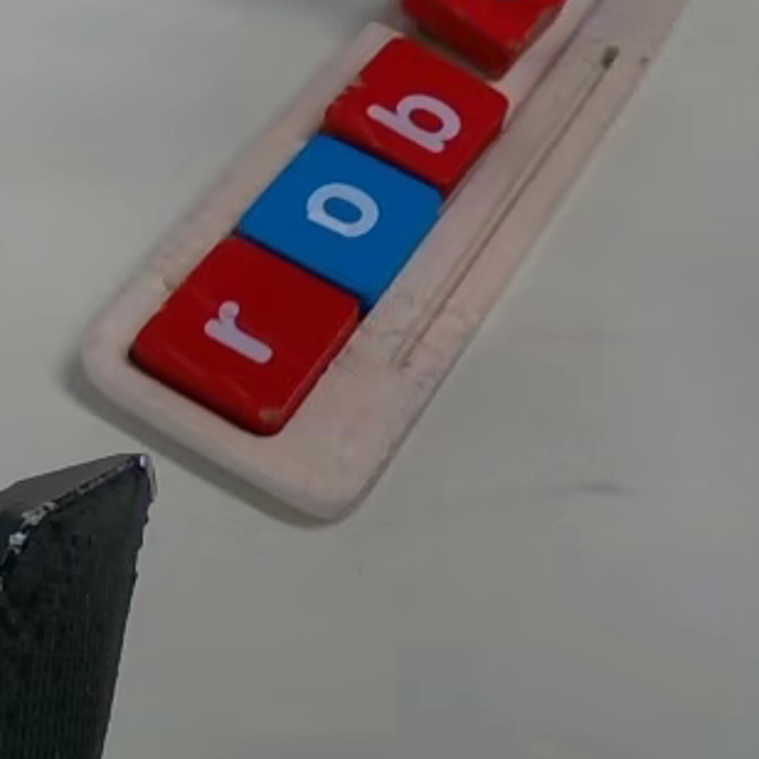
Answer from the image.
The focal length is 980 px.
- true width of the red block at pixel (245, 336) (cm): 3
